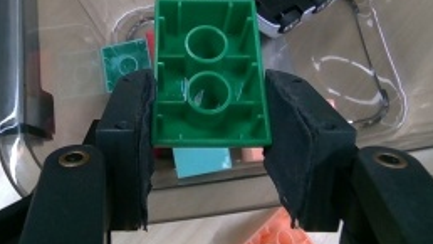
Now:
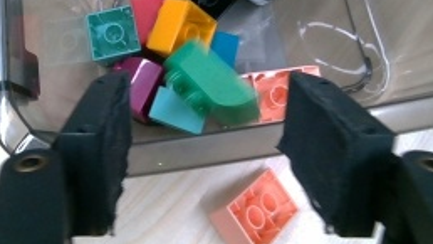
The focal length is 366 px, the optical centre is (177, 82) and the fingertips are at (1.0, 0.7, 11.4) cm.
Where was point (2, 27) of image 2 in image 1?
[19, 69]
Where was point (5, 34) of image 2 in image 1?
[22, 75]
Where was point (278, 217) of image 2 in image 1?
out of view
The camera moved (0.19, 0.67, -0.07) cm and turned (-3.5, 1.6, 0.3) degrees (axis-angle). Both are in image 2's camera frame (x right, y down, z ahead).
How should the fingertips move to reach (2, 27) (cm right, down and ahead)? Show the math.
Match in image 1: (19, 69)
Lens distortion: small
Without the rotation = (19, 69) rotated by (3.5, -1.6, -0.3) degrees = (6, 47)
Shift in y = 47 - 27 = 20 px
Pixels from centre = 47 - 82 = -35 px
Depth = (focal length · move down - pixels from centre · move ahead) / shift = (366 · 0.67 - (-35) · (-0.07)) / 20 = (245.22 - 2.45) / 20 = 242.77 / 20 = 12.1 cm
Right of the camera = (x - centre x) · depth / focal length = (2 - 177) · 12.1 / 366 = -5.8 cm
Down from the camera = (y - centre y) · depth / focal length = (27 - 82) · 12.1 / 366 = -1.8 cm
From the fingertips = (right, down, depth) - fingertips = (-5.8, -1.8, 12.1) - (1.0, 0.7, 11.4) = (-6.8, -2.5, 0.7) cm
Would the fingertips close on that exact spot? no
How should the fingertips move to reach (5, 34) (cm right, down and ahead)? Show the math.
Match in image 1: (22, 75)
Lens distortion: small
Without the rotation = (22, 75) rotated by (3.5, -1.6, -0.3) degrees = (9, 53)
Shift in y = 53 - 34 = 19 px
Pixels from centre = 53 - 82 = -29 px
Depth = (focal length · move down - pixels from centre · move ahead) / shift = (366 · 0.67 - (-29) · (-0.07)) / 19 = (245.22 - 2.03) / 19 = 243.19 / 19 = 12.8 cm
Right of the camera = (x - centre x) · depth / focal length = (5 - 177) · 12.8 / 366 = -6.0 cm
Down from the camera = (y - centre y) · depth / focal length = (34 - 82) · 12.8 / 366 = -1.7 cm
From the fingertips = (right, down, depth) - fingertips = (-6.0, -1.7, 12.8) - (1.0, 0.7, 11.4) = (-7.0, -2.4, 1.4) cm
Would the fingertips close on that exact spot? no
